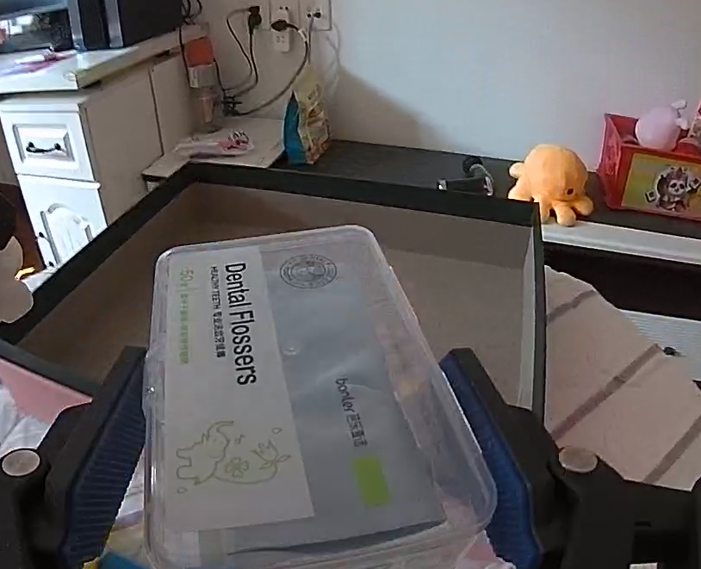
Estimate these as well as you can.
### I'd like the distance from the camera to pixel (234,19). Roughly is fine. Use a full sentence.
From where the picture was taken, pixel (234,19) is about 130 centimetres away.

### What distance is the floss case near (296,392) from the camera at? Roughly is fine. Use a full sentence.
Relative to the camera, the floss case near (296,392) sits at a depth of 10 centimetres.

